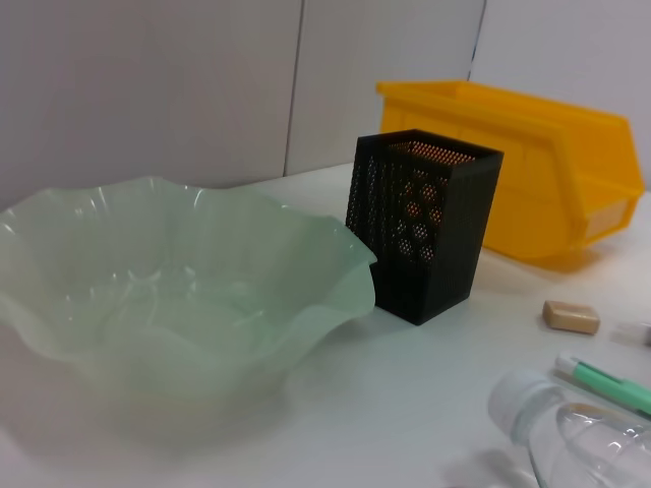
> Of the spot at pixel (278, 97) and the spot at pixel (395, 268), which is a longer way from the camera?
spot at pixel (278, 97)
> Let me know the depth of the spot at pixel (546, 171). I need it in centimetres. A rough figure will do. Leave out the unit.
49
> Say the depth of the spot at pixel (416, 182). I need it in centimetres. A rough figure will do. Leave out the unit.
38
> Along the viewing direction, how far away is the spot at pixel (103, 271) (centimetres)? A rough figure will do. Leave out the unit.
39
